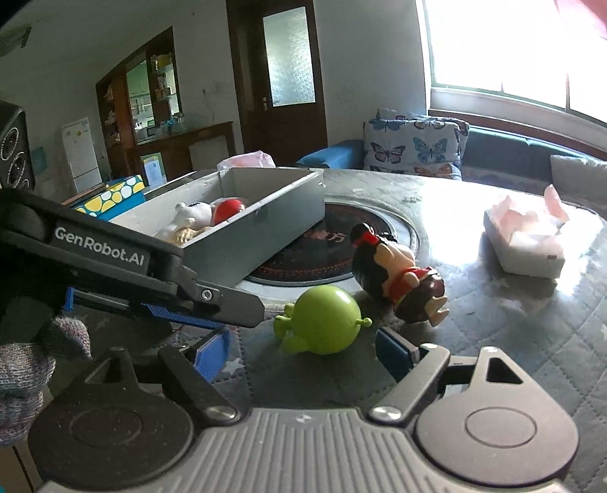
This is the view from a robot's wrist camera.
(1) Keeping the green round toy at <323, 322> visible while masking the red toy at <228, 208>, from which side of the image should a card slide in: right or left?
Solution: left
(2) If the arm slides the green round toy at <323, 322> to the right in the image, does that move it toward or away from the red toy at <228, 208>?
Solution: away from
